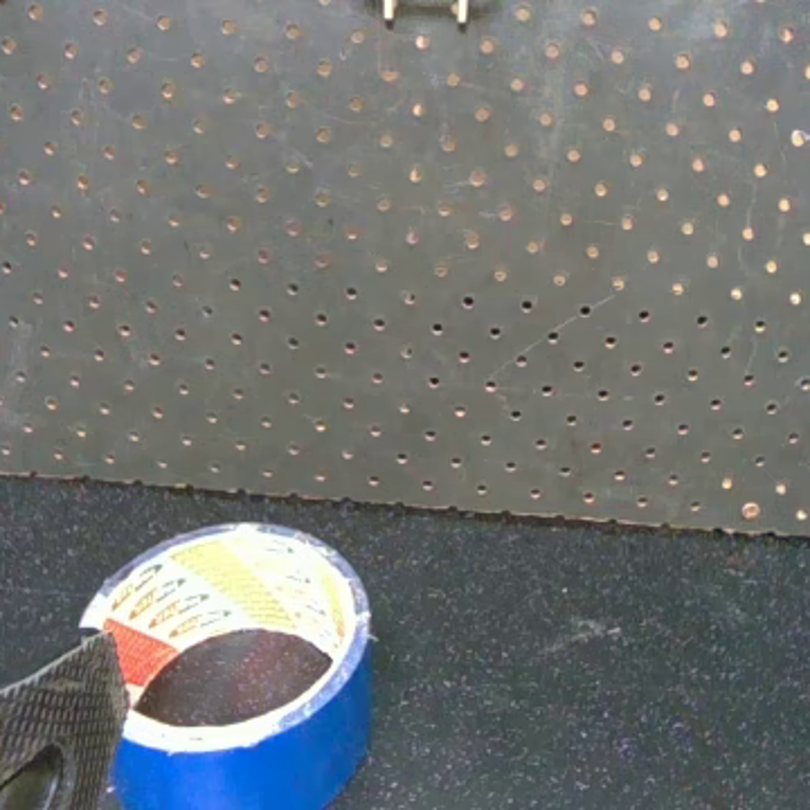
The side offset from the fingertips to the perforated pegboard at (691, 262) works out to 8.9 cm right.
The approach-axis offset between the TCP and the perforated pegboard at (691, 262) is 23.2 cm.
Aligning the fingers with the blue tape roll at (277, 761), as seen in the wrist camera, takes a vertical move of 11.0 cm down.
